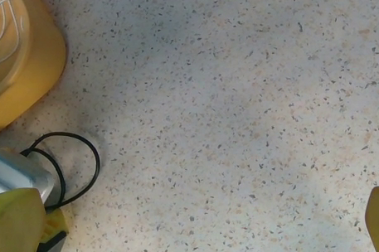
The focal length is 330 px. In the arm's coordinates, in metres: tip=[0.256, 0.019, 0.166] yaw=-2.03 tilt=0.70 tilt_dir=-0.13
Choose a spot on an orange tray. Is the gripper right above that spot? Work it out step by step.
Orange tray: pixel (49, 60)
Spot straight below the gripper: (259, 169)
Offset right in the picture ≈ -0.163 m
Offset up in the picture ≈ 0.088 m
Picture right, in the arm's axes = (cos(yaw), sin(yaw)) = (cos(-2.03), sin(-2.03)) = (-0.443, -0.896)
Picture up, in the arm's axes = (-sin(yaw), cos(yaw)) = (0.896, -0.443)
Move = offset right × picture right + offset up × picture up = -0.163 × (-0.443, -0.896) + 0.088 × (0.896, -0.443) = (0.151, 0.107) m
New position = tip + move = (0.256, 0.019) + (0.151, 0.107) = (0.407, 0.126) m
Length of the move = √(0.151² + 0.107²) = 0.185 m
Lined up (within 0.02 m)? 0.185 ≥ 0.02, so no
